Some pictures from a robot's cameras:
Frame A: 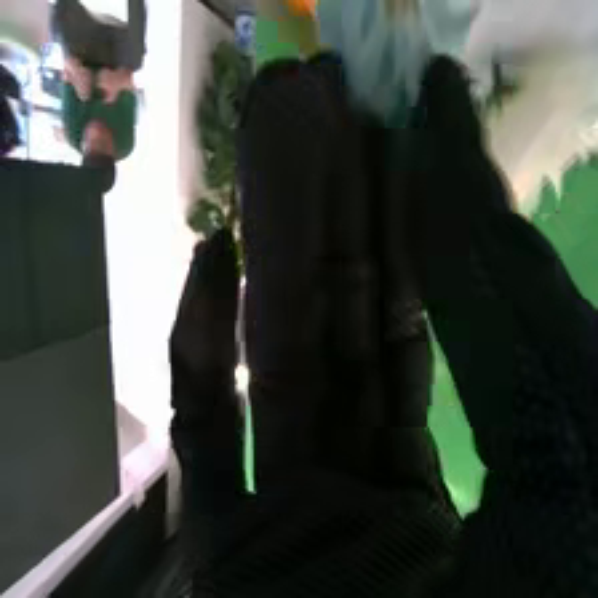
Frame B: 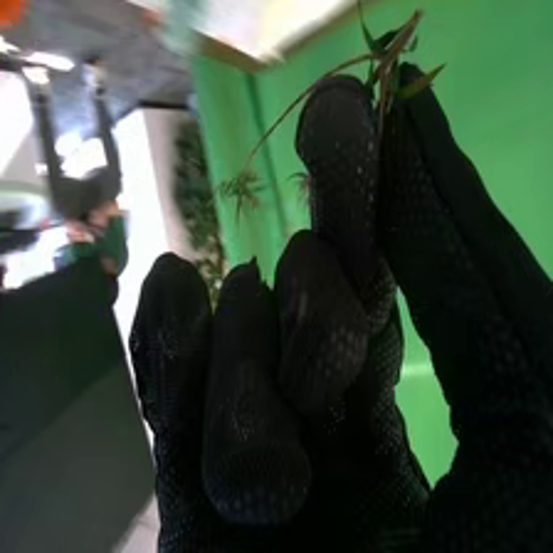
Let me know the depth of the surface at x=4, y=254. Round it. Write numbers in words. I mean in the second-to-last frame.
Thirty-seven centimetres
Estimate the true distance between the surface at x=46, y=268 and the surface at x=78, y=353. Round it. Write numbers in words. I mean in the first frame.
Eight centimetres
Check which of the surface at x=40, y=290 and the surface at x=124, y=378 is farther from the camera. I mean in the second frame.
The surface at x=124, y=378
